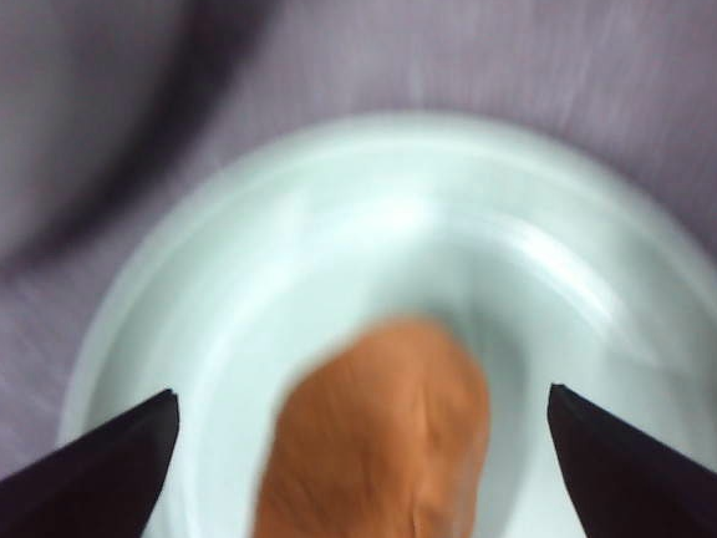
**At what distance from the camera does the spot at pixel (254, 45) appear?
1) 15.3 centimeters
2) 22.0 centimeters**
2

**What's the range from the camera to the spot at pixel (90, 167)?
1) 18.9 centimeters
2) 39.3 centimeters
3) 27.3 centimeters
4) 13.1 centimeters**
1

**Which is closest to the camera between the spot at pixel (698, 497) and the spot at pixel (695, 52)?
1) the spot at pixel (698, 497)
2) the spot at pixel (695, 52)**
1

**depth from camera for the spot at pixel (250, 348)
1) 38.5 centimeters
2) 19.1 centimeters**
2

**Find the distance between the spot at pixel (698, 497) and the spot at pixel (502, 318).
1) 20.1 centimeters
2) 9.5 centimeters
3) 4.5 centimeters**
2

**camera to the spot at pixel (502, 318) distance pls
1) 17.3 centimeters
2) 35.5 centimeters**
1

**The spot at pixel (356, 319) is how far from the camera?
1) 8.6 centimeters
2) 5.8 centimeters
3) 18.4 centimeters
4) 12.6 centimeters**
3

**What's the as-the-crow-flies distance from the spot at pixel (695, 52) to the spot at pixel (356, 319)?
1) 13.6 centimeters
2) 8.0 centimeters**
1

